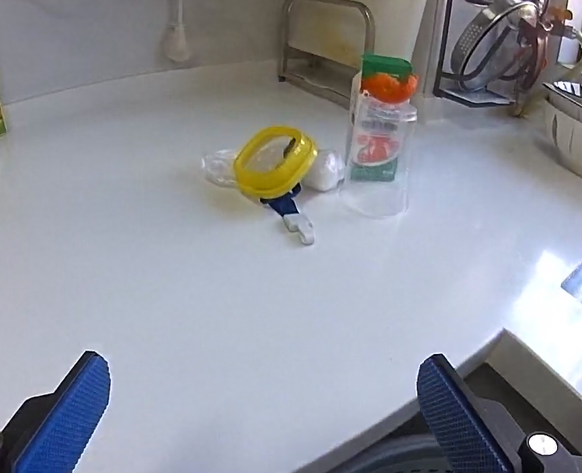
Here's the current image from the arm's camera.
1. Would you say pixel (98, 76) or the yellow lid at (275, 160) is farther from the camera? Use a full sentence.
Looking at pixel (98, 76) and the yellow lid at (275, 160), the one further back is pixel (98, 76).
2. Which is the more faraway one, pixel (517, 372) or pixel (221, 384)? Use a full sentence.
When pixel (517, 372) and pixel (221, 384) are compared by camera distance, the farther is pixel (517, 372).
3. Report the depth value at pixel (62, 117). Report lengths in millimetres. Use a full sentence.
In this image, the depth of pixel (62, 117) is roughly 536 mm.
4. is the camera less than 400 mm away from pixel (347, 80)
No.
5. Of pixel (95, 57) and pixel (302, 339), is the latter farther from the camera?
No.
6. Roughly how far is the yellow lid at (275, 160) from pixel (302, 339) in the actual scene in millimetres? Use a full sentence.
The yellow lid at (275, 160) and pixel (302, 339) sit about 171 mm from each other.
7. How far is it from pixel (62, 117) over to pixel (98, 76) in millimetres? Use a full sentence.
The real-world distance between pixel (62, 117) and pixel (98, 76) is approximately 84 mm.
